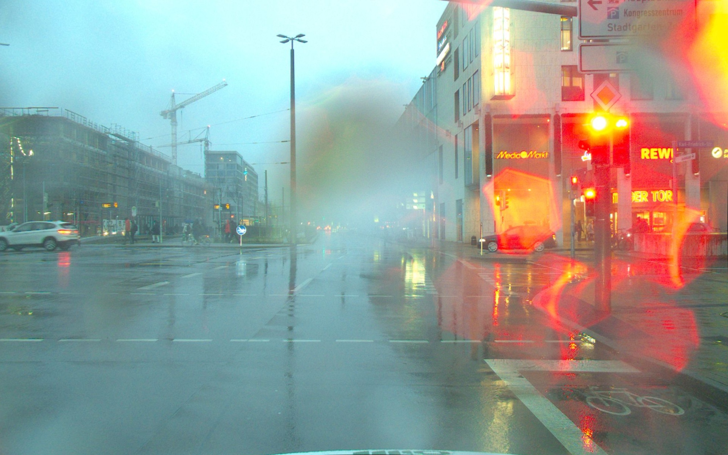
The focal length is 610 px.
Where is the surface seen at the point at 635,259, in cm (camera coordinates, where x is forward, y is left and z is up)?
(2375, -1031, -130)

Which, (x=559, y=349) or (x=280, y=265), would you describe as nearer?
(x=559, y=349)

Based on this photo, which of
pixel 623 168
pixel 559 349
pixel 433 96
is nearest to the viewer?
pixel 559 349

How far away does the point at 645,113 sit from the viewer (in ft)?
148

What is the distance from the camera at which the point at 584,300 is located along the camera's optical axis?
11.6 m

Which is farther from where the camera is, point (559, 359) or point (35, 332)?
point (35, 332)

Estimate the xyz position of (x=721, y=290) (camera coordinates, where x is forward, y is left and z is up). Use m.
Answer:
(12.87, -7.39, -1.33)

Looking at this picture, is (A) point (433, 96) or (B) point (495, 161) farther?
(A) point (433, 96)

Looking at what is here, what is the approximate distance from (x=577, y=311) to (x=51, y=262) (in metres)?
31.3

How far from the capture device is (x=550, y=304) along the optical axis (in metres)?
11.7

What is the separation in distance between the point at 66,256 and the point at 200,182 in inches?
344

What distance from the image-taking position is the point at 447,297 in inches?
2218

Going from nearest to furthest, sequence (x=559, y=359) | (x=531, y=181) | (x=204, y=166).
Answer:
(x=559, y=359), (x=204, y=166), (x=531, y=181)

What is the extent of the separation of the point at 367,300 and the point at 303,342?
4910 cm

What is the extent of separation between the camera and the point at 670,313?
33.7 ft

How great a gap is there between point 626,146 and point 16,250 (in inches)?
1591

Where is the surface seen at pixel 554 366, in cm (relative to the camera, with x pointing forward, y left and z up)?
(667, -201, -148)

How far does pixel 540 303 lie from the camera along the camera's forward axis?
11944 mm

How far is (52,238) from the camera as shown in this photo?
33.7 meters

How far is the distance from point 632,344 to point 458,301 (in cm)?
4881

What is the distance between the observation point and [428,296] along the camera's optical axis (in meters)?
56.5

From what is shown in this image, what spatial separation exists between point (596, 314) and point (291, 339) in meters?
5.46

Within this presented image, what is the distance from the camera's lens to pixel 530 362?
6870mm
